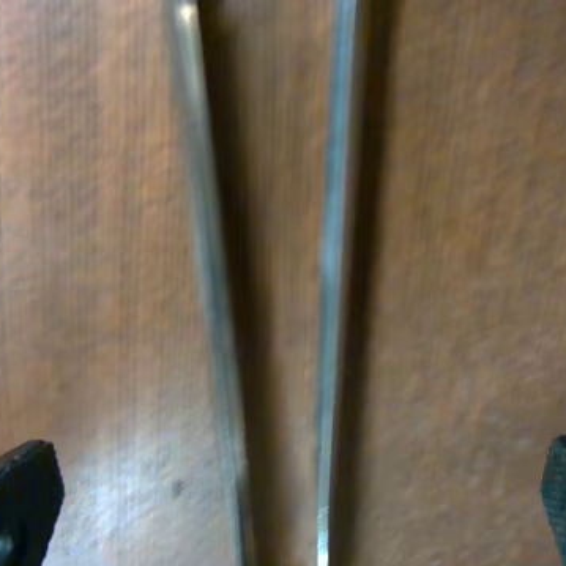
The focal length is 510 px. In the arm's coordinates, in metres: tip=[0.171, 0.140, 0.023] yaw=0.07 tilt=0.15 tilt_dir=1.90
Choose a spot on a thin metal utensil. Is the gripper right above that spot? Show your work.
Thin metal utensil: pixel (180, 24)
Spot straight below the gripper: (307, 373)
Error right in the picture ≈ -0.027 m
Error up in the picture ≈ 0.080 m
Picture right, in the arm's axes = (cos(yaw), sin(yaw)) = (cos(0.07), sin(0.07)) = (0.998, 0.070)
Picture up, in the arm's axes = (-sin(yaw), cos(yaw)) = (-0.070, 0.998)
Move = error right * picture right + error up * picture up = -0.027 * (0.998, 0.070) + 0.080 * (-0.070, 0.998) = (-0.033, 0.078) m
Target = tip + move = (0.171, 0.140) + (-0.033, 0.078) = (0.138, 0.218) m
Distance to move = sqrt((-0.033)^2 + 0.078^2) = 0.085 m
Lined up (within 0.02 m)? 0.085 >= 0.02, so no
